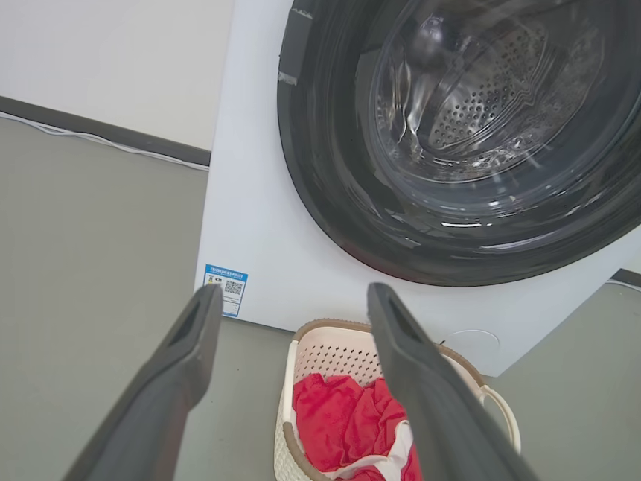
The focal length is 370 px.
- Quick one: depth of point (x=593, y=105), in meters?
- 0.467 m
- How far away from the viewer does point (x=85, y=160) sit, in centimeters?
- 88.8 cm
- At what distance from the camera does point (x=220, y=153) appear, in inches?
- 19.9 in
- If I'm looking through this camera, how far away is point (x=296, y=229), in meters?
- 0.568 m
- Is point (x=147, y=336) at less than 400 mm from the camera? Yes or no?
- no
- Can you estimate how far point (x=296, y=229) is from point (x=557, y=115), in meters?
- 0.377 m
